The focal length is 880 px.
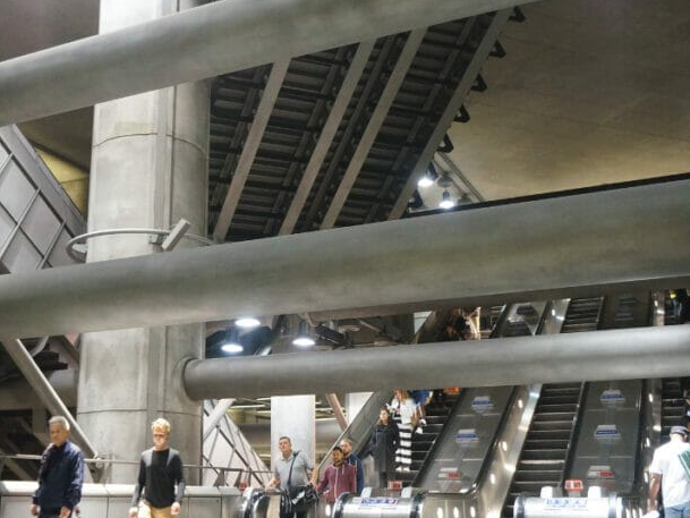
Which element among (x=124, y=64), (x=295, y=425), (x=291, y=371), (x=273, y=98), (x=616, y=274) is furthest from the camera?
(x=295, y=425)

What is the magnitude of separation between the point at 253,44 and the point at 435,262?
273 centimetres

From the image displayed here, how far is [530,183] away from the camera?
3220 cm

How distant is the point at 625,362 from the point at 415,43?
8208 millimetres

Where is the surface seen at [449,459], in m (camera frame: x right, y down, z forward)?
(1.77, 3.44, 15.15)

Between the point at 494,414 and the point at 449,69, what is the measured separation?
6.88 metres

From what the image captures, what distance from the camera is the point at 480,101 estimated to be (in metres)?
26.0

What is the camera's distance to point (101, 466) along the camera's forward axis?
1107 cm

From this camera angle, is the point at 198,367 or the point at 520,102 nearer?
the point at 198,367

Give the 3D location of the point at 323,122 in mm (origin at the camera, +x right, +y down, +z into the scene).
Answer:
(-440, -2696, 17545)

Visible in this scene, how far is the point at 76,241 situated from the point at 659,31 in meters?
16.7

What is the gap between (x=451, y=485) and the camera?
45.1ft

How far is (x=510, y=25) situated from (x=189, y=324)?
13325 mm

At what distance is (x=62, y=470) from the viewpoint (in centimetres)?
795

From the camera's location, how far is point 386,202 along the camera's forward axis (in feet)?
67.5

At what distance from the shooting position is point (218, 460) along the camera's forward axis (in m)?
19.7

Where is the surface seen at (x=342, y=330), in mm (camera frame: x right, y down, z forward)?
(-68, 1811, 22267)

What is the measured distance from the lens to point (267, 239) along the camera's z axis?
7.87 m

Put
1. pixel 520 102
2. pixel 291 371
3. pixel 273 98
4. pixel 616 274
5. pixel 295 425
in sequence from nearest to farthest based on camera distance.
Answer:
pixel 616 274
pixel 291 371
pixel 273 98
pixel 295 425
pixel 520 102

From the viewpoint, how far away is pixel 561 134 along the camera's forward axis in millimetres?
28260

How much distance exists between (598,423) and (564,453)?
0.80 metres

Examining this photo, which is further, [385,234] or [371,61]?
[371,61]

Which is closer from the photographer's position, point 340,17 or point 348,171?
point 340,17
